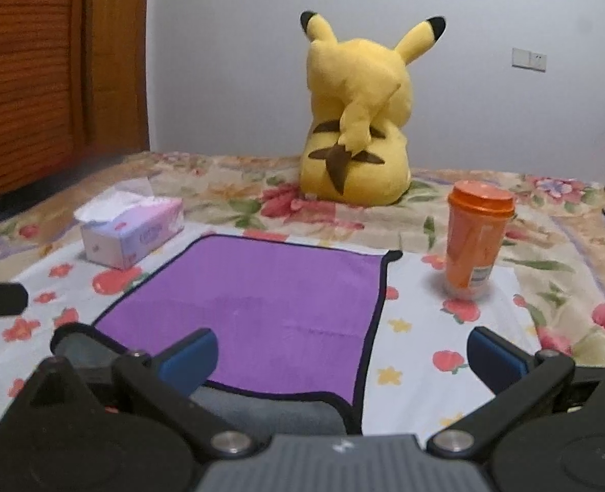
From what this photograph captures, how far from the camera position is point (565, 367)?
0.233 ft

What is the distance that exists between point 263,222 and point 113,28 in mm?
1592

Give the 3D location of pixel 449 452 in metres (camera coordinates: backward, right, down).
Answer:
(-0.051, 0.023, 0.034)

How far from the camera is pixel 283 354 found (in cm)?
34.5

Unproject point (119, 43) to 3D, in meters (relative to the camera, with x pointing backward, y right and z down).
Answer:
(-1.573, -0.967, -1.014)

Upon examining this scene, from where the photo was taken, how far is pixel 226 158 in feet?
3.641

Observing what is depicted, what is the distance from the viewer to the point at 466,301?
427 millimetres

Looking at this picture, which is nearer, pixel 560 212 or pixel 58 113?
pixel 560 212

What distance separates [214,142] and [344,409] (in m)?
1.892

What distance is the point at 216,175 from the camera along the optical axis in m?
0.987

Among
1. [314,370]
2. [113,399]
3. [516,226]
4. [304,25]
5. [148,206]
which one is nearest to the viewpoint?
[113,399]

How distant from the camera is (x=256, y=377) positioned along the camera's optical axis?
12.50 inches

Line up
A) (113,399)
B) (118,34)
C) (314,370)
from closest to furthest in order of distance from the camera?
(113,399)
(314,370)
(118,34)

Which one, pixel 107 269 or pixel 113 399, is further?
pixel 107 269

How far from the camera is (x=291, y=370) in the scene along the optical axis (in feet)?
1.069

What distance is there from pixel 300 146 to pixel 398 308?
151.1cm

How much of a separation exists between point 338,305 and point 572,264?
43.0cm

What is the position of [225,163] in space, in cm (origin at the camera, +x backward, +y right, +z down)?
(-107.4, -22.7, -24.0)

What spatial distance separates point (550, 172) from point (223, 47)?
1727 mm

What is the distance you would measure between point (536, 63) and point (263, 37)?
128.8cm

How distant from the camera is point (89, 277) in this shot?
1.541 ft

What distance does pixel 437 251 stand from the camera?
23.02 inches

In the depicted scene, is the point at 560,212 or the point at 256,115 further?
the point at 256,115
